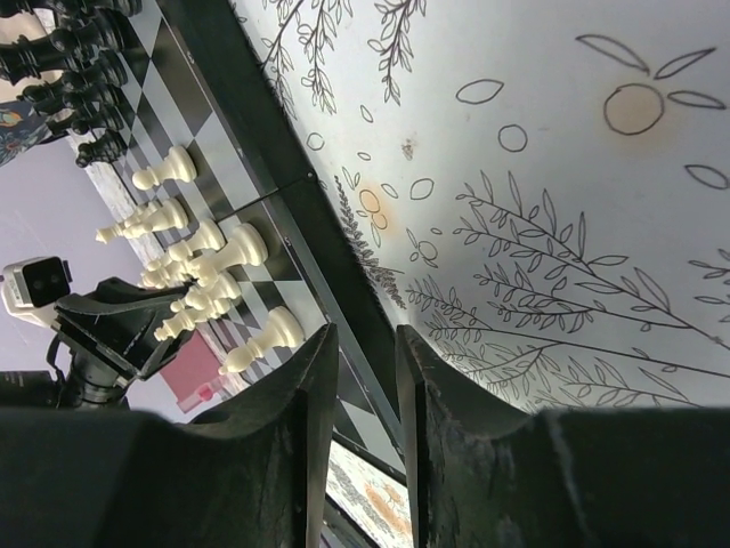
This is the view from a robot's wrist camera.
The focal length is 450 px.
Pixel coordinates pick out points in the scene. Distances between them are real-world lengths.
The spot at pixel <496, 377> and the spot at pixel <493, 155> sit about 6.8 cm from each other.
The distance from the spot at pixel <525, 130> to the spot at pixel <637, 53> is 2.2 cm.
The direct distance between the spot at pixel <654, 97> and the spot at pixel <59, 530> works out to 8.3 cm.
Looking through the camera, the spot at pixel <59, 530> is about 2.9 cm away.
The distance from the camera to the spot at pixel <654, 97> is 6.4 cm.
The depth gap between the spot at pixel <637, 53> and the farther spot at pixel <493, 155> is 2.9 cm.
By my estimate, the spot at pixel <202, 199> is 20.4 cm from the camera.
